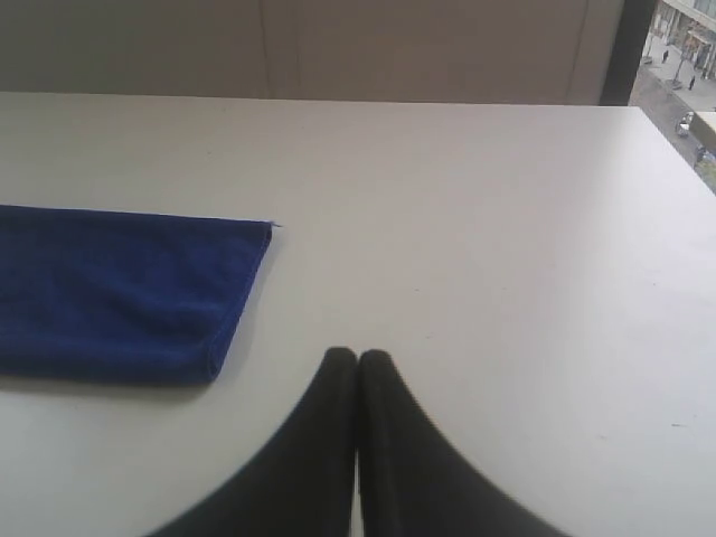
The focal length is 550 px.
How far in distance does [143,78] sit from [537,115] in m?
0.72

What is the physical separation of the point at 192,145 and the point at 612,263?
436 millimetres

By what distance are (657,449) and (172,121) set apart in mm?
594

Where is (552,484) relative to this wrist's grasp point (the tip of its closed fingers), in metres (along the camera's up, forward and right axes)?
(-0.087, 0.156, 0.098)

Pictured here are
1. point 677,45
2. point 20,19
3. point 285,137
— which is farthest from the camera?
point 677,45

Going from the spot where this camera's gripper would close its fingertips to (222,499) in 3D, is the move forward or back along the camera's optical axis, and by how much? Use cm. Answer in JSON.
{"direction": "back", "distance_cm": 5.5}

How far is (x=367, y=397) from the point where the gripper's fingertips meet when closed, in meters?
0.03

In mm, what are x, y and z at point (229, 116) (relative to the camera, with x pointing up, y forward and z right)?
(158, 678, -156)

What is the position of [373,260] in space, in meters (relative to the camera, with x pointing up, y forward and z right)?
(-0.012, 0.433, 0.013)

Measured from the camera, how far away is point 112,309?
0.38 metres

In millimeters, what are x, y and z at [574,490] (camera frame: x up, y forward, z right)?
(-121, 274, 107)

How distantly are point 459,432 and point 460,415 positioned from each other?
0.01 meters

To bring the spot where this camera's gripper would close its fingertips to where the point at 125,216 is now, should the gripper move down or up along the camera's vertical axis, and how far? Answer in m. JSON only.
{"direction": "up", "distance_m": 0.056}

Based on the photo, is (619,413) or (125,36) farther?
(125,36)

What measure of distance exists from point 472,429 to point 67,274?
0.30 metres

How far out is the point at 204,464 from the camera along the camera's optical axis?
0.29m

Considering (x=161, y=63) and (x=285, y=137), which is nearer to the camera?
(x=285, y=137)

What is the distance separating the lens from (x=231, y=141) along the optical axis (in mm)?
619

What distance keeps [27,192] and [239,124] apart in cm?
23.7

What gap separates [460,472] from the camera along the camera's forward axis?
0.07 metres

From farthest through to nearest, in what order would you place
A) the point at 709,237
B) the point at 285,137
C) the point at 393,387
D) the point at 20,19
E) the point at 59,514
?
the point at 20,19, the point at 285,137, the point at 709,237, the point at 59,514, the point at 393,387

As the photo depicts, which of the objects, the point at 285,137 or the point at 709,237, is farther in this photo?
the point at 285,137

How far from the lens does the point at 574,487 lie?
0.905ft

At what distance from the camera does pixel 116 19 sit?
96.1 centimetres

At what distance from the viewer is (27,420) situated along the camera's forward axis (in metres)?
0.31

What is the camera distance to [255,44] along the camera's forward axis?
3.257ft

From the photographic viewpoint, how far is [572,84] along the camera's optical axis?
107.3cm
